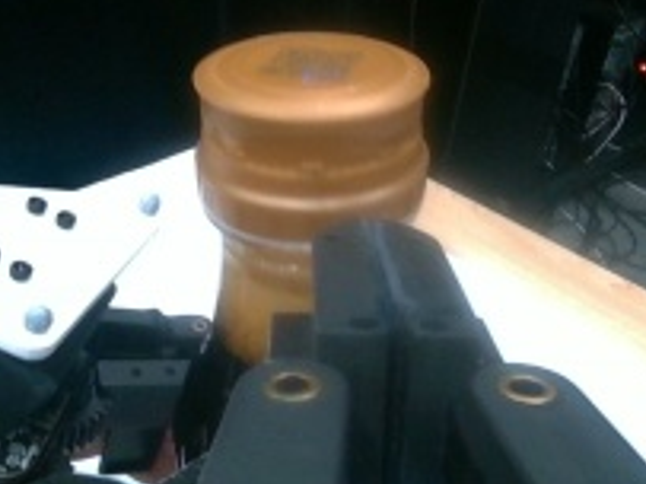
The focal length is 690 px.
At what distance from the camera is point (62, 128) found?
876 millimetres

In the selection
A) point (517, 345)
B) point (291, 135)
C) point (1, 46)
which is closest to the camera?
point (291, 135)

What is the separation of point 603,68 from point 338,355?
6.170 feet

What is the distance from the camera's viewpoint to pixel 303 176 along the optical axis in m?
0.11

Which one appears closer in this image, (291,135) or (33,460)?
(291,135)

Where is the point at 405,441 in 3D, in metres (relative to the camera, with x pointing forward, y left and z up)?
(0.079, -0.009, -0.023)

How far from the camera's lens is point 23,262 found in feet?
0.42

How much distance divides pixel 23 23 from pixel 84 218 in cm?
74.5

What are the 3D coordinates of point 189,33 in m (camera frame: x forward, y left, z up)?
(0.953, 0.184, 0.286)

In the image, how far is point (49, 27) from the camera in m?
0.81

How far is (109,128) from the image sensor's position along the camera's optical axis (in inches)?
36.49

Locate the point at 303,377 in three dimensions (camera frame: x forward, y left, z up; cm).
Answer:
(7.2, 0.2, -1.4)

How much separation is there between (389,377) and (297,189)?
0.04m

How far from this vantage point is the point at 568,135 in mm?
1818

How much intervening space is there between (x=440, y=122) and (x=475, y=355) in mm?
1400

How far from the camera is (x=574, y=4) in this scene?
1475 mm

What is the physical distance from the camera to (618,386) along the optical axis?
39.2 cm

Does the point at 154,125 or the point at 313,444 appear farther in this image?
the point at 154,125

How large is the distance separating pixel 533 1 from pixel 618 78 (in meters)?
0.56

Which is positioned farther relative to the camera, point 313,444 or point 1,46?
point 1,46

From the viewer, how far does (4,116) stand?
817 mm

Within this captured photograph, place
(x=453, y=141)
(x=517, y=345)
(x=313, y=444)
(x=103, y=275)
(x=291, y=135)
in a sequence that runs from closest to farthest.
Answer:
(x=313, y=444) → (x=291, y=135) → (x=103, y=275) → (x=517, y=345) → (x=453, y=141)
